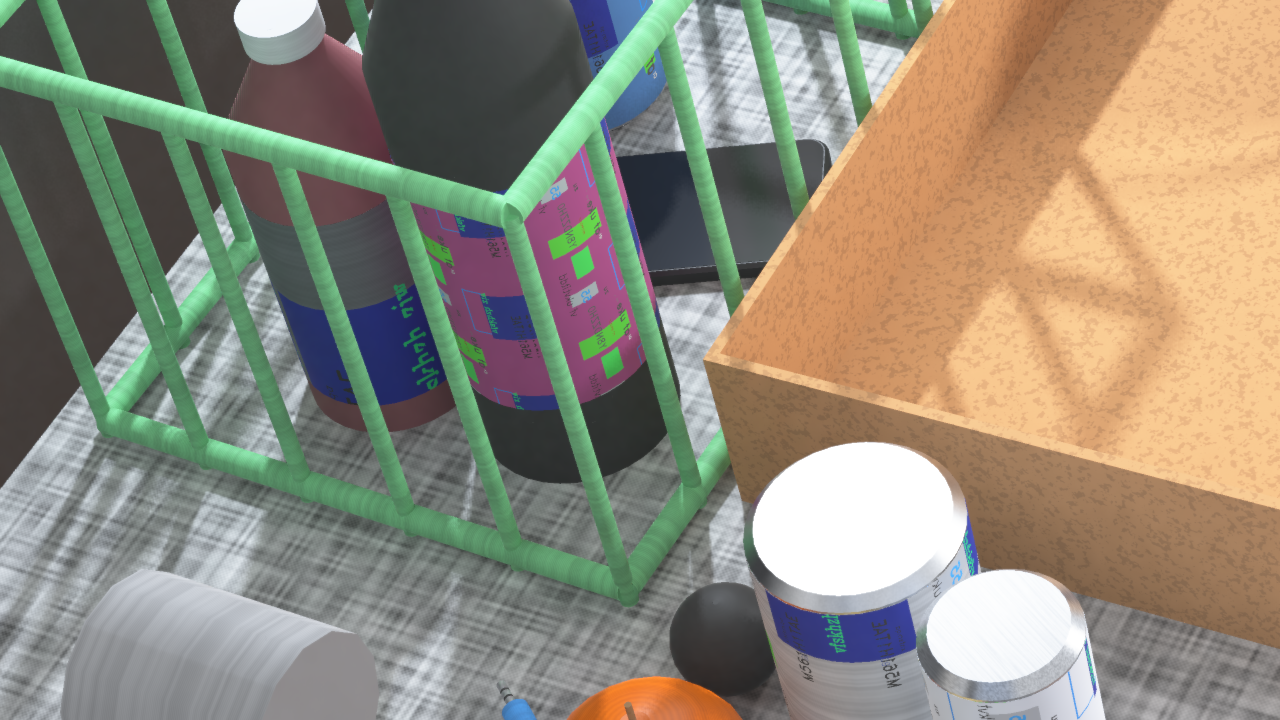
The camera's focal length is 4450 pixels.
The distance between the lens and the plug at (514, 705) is 1.55 metres.
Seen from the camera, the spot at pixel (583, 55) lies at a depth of 1.53 metres.
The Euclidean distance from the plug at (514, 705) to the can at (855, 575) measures 0.18 metres.
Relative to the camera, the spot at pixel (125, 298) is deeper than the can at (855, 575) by 0.46 metres.
